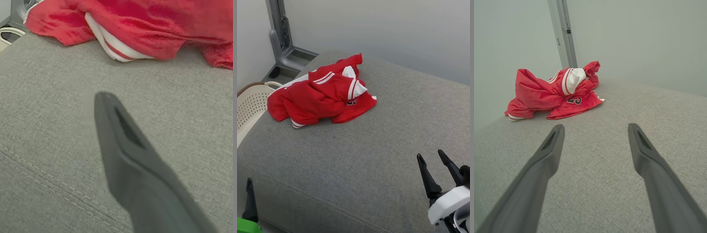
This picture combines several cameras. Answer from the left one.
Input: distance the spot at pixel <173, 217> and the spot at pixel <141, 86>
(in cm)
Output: 26 cm
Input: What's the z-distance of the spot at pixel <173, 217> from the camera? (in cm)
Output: 8 cm
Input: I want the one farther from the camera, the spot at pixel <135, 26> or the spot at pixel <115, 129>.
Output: The spot at pixel <135, 26>
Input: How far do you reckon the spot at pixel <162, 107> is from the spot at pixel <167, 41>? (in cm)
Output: 7 cm
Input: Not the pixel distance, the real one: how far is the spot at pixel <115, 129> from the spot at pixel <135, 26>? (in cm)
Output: 26 cm
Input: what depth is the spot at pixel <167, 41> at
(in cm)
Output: 34 cm
